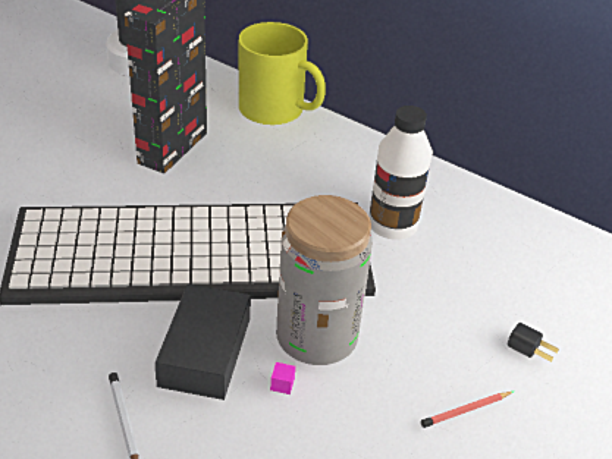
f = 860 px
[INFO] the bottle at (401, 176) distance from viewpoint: 33.9 inches
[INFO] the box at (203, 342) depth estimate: 29.6 inches
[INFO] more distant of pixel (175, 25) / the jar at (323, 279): pixel (175, 25)
